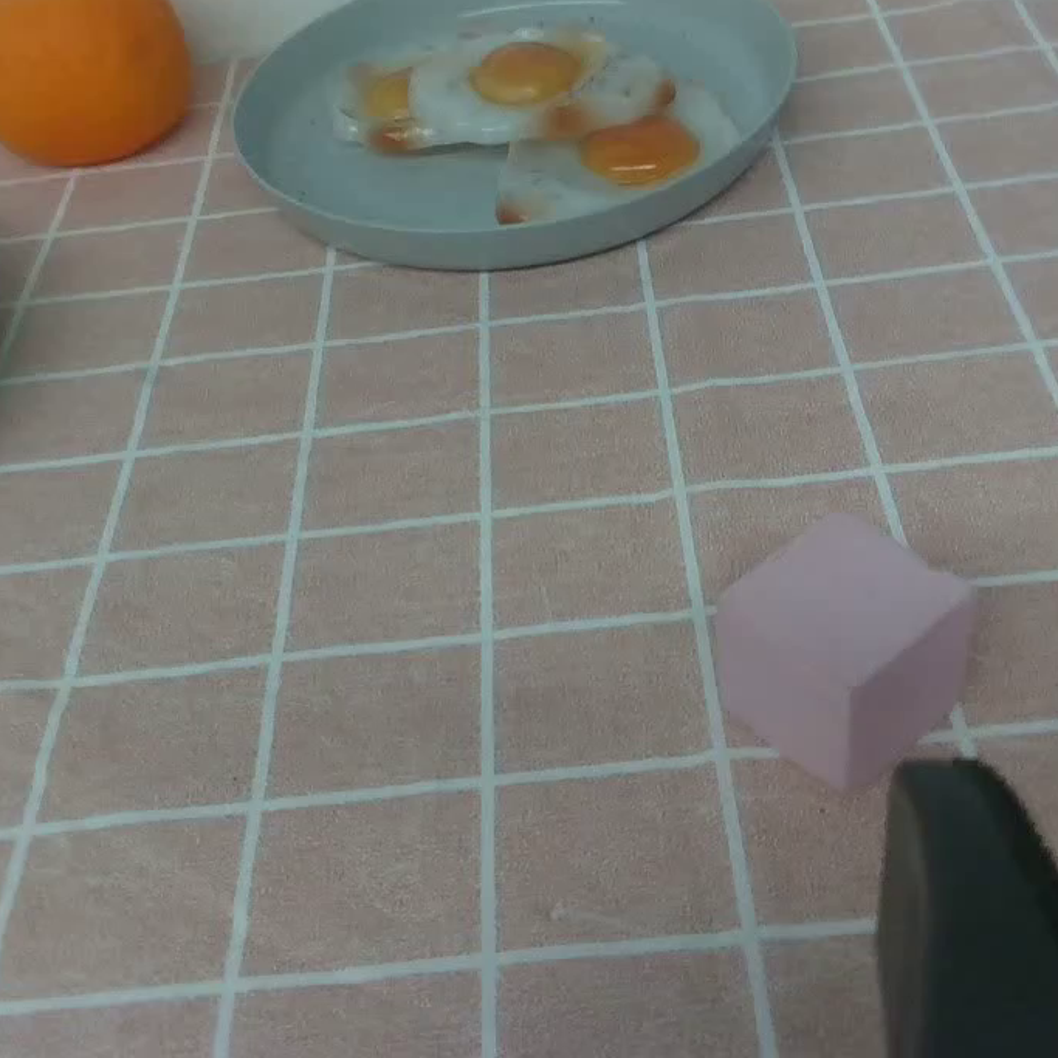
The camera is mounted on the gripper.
If the robot picked up the white fried egg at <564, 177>, which way would it have to carry it in the image to reach the pink cube at <840, 621>, down or up?
down
To end up at the pink cube at <840, 621>, should the white fried egg be nudged left or right?
right
Depth relative to the camera, the pink cube at <840, 621> vs the white fried egg: closer or farther?
closer
If the gripper fingers can only open to 0.92 inches, is the pink cube at <840, 621> too wide to fit between them? Return a boolean.
true
